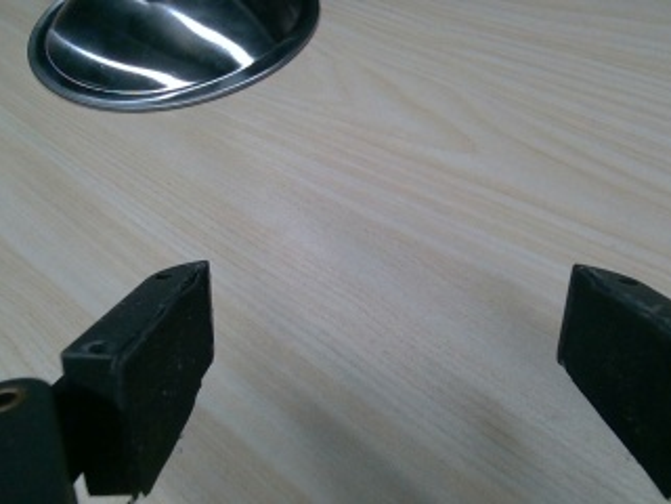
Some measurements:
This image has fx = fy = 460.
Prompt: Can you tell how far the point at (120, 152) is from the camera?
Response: 18.7 cm, roughly.

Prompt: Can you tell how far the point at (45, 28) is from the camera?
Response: 23.5 cm, roughly.

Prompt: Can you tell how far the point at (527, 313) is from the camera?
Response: 13.7 cm, roughly.

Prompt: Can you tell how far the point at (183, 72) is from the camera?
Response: 20.8 cm, roughly.

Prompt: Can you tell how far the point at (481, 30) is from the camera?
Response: 22.1 cm, roughly.

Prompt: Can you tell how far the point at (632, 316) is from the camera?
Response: 7.2 cm, roughly.

